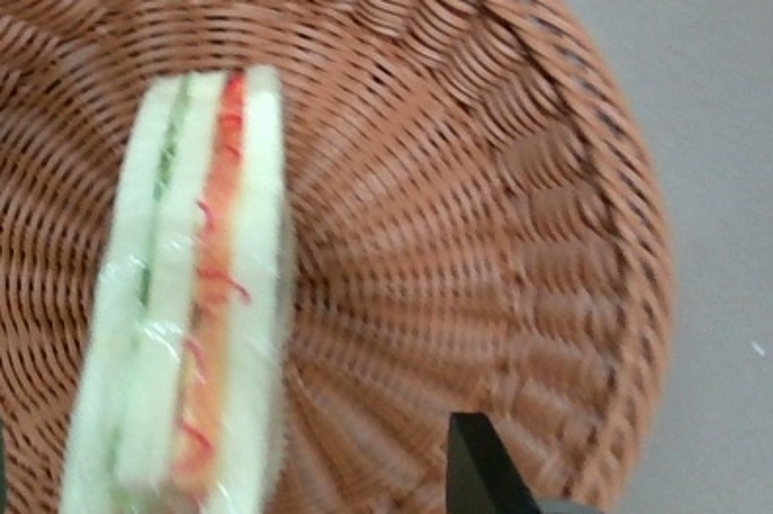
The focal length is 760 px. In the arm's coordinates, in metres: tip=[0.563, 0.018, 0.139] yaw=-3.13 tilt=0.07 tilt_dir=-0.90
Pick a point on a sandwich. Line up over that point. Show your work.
Sandwich: at (189, 318)
Where the gripper would land: (245, 368)
Gap right in the image: about -0.016 m
Gap up in the image: about 0.010 m
Image right, in the arm's axes = (cos(yaw), sin(yaw)) = (cos(-3.13), sin(-3.13)) = (-1.000, -0.012)
Image up, in the arm's axes = (-sin(yaw), cos(yaw)) = (0.012, -1.000)
Move = gap right * image right + gap up * image up = -0.016 * (-1.000, -0.012) + 0.010 * (0.012, -1.000) = (0.016, -0.010) m
Target = tip + move = (0.563, 0.018) + (0.016, -0.010) = (0.579, 0.008) m
Length of the move = sqrt(0.016^2 + (-0.010)^2) = 0.019 m
Lined up already (within 0.02 m)? 0.019 < 0.02, so yes
